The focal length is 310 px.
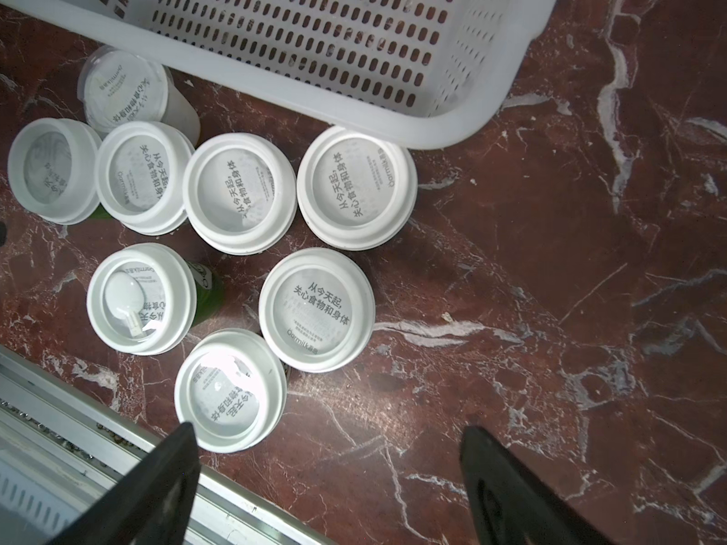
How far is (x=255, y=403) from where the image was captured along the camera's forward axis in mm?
193

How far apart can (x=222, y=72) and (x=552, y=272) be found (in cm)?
25.4

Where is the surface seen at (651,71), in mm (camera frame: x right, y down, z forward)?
(204, -134, 244)

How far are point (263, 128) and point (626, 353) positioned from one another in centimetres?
32.5

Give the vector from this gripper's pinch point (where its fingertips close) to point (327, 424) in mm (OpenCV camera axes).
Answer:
(-20, 70, 163)

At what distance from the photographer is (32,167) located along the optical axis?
0.645ft

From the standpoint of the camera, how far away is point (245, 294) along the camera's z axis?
0.26 m

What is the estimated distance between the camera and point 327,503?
258 mm

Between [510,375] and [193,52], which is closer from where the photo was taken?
[193,52]

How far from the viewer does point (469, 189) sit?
251 mm

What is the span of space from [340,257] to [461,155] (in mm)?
136

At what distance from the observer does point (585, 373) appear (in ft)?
0.81

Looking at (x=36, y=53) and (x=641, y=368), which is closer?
(x=641, y=368)

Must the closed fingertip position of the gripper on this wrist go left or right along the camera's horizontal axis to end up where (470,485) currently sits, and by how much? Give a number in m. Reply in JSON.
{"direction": "right", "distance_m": 0.043}

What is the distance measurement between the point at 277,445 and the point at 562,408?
22.6cm

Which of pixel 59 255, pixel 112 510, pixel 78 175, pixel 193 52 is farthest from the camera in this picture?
pixel 59 255

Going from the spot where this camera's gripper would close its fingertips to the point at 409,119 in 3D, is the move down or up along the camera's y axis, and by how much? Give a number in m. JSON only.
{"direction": "up", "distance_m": 0.117}

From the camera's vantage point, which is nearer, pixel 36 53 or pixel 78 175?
pixel 78 175

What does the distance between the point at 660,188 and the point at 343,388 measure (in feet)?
0.89

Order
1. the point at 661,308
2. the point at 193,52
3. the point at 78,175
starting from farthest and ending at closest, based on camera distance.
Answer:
the point at 661,308, the point at 78,175, the point at 193,52

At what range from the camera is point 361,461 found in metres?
0.26

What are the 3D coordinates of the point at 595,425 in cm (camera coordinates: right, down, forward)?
(16.6, 10.4, 24.7)

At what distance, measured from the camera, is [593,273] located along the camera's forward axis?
0.25 m

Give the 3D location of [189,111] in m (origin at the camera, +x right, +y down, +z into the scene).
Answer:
(-0.149, -0.128, 0.243)

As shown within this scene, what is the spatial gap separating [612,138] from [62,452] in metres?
0.54

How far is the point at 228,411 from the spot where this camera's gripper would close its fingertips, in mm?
130

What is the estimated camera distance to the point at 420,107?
245 millimetres
